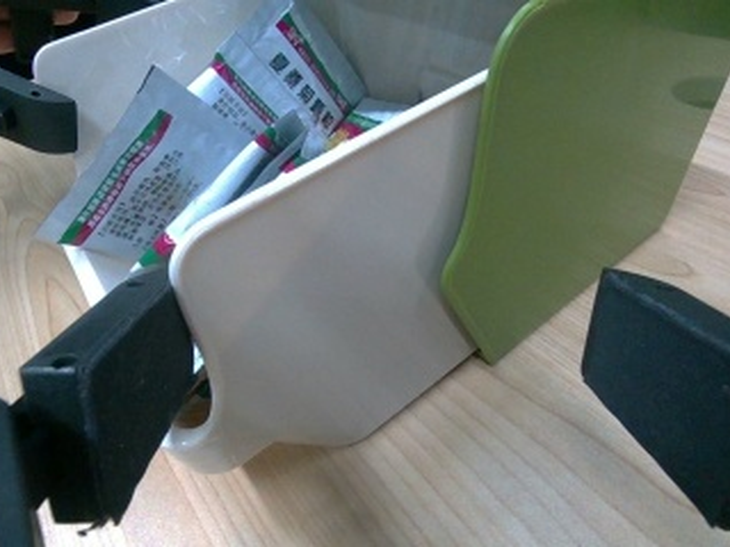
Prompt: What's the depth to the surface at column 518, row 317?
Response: 17.8 cm

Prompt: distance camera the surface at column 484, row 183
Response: 11.6 cm

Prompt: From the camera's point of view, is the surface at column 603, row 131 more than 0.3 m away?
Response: no

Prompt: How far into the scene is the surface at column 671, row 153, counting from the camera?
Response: 19.2 cm

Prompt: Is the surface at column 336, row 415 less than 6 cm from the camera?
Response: no

